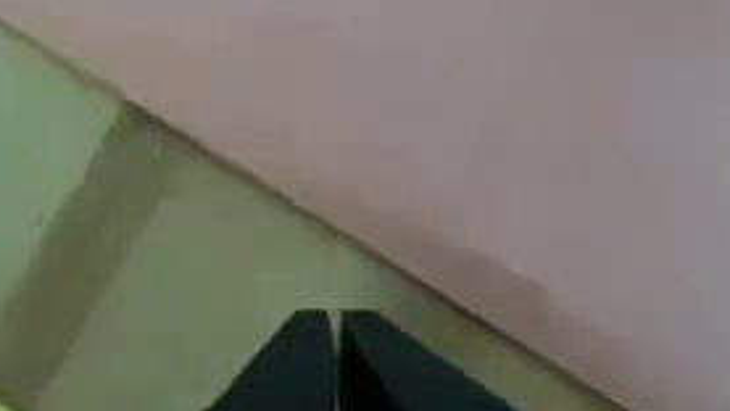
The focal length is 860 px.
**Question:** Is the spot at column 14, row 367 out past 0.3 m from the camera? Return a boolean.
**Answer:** false

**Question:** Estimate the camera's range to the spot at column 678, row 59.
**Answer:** Looks like 0.128 m.

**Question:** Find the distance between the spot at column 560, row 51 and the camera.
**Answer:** Roughly 0.129 m from the viewpoint.

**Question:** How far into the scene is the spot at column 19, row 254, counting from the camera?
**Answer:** About 0.127 m.

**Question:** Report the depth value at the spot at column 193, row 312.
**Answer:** I'd estimate 0.124 m.

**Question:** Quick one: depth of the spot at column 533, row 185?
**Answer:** Approximately 0.125 m.

